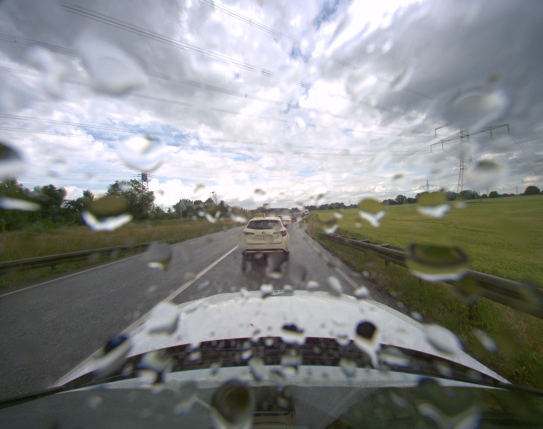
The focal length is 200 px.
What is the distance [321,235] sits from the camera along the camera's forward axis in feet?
37.5

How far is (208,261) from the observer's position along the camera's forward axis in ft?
22.6

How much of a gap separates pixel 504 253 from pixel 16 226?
1952 inches

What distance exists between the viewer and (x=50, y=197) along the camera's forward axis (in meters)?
39.1

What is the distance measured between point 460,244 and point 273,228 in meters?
11.8

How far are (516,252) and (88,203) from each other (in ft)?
210

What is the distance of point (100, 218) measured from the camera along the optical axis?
46.3 meters

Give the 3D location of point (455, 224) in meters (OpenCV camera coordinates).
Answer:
(19.64, 1.18, 22.08)

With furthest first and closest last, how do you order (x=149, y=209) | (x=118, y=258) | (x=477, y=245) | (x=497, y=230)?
1. (x=149, y=209)
2. (x=497, y=230)
3. (x=477, y=245)
4. (x=118, y=258)

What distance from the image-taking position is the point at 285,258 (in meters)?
6.81

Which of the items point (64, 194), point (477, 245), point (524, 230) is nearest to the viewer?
point (477, 245)

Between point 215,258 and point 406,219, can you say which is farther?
point 406,219

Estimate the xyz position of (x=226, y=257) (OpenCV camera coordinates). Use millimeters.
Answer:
(-1761, 1585, 7318)

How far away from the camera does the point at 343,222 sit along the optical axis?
115 feet

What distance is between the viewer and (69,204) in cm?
4201

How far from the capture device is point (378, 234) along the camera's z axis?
1669 cm

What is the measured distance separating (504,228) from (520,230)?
1.55 meters

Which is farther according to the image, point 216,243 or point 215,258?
point 216,243

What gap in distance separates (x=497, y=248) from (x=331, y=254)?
9.45 meters

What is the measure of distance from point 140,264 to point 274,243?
14.6 ft

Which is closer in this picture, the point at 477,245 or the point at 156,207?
the point at 477,245

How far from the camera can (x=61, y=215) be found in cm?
4152

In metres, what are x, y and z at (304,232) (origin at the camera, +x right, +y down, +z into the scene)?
(2.43, 1.58, 17.11)
